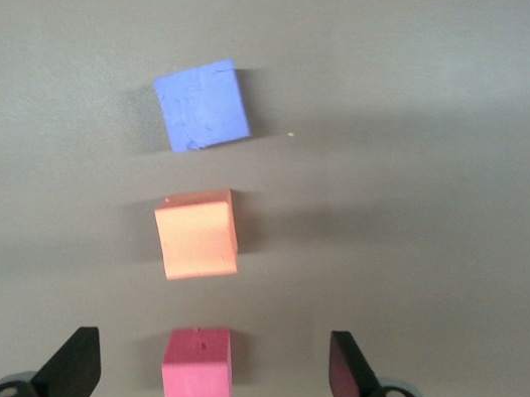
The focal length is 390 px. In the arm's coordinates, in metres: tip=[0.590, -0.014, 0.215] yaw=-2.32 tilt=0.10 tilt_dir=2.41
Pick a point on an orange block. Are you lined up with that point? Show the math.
Orange block: at (194, 221)
Where the gripper would land: (226, 245)
Gap right in the image ≈ -0.025 m
Gap up in the image ≈ 0.022 m
Image right, in the arm's axes = (cos(yaw), sin(yaw)) = (cos(-2.32), sin(-2.32)) = (-0.681, -0.732)
Image up, in the arm's axes = (-sin(yaw), cos(yaw)) = (0.732, -0.681)
Move = gap right × image right + gap up × image up = -0.025 × (-0.681, -0.732) + 0.022 × (0.732, -0.681) = (0.033, 0.003) m
New position = tip + move = (0.590, -0.014) + (0.033, 0.003) = (0.623, -0.011) m
Length of the move = √(0.033² + 0.003²) = 0.033 m
Lined up (within 0.02 m)? 0.033 ≥ 0.02, so no
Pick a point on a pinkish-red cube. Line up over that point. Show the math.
Pinkish-red cube: at (197, 367)
Where the gripper would land: (226, 245)
Gap right in the image ≈ -0.029 m
Gap up in the image ≈ -0.116 m
Image right, in the arm's axes = (cos(yaw), sin(yaw)) = (cos(-2.32), sin(-2.32)) = (-0.681, -0.732)
Image up, in the arm's axes = (-sin(yaw), cos(yaw)) = (0.732, -0.681)
Move = gap right × image right + gap up × image up = -0.029 × (-0.681, -0.732) + (-0.116) × (0.732, -0.681) = (-0.065, 0.100) m
New position = tip + move = (0.590, -0.014) + (-0.065, 0.100) = (0.525, 0.086) m
Length of the move = √((-0.065)² + 0.100²) = 0.119 m
Lined up already (within 0.02 m)? 0.119 ≥ 0.02, so no
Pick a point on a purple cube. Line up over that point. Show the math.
Purple cube: at (200, 99)
Where the gripper would land: (226, 245)
Gap right in the image ≈ -0.017 m
Gap up in the image ≈ 0.117 m
Image right, in the arm's axes = (cos(yaw), sin(yaw)) = (cos(-2.32), sin(-2.32)) = (-0.681, -0.732)
Image up, in the arm's axes = (-sin(yaw), cos(yaw)) = (0.732, -0.681)
Move = gap right × image right + gap up × image up = -0.017 × (-0.681, -0.732) + 0.117 × (0.732, -0.681) = (0.097, -0.067) m
New position = tip + move = (0.590, -0.014) + (0.097, -0.067) = (0.687, -0.081) m
Length of the move = √(0.097² + (-0.067)²) = 0.118 m
Lined up already (within 0.02 m)? 0.118 ≥ 0.02, so no
